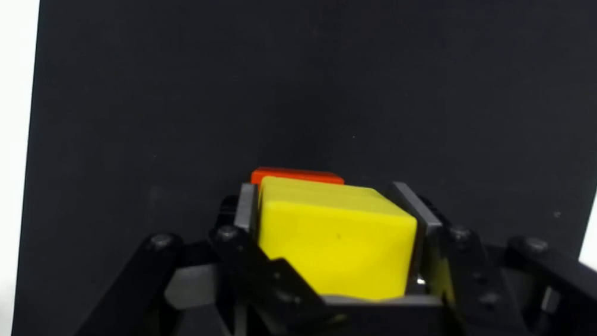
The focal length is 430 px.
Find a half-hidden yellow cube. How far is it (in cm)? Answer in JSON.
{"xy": [335, 228], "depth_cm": 13.9}
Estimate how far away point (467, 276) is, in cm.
9.9
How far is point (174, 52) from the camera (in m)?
0.290
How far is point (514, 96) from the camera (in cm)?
27.0
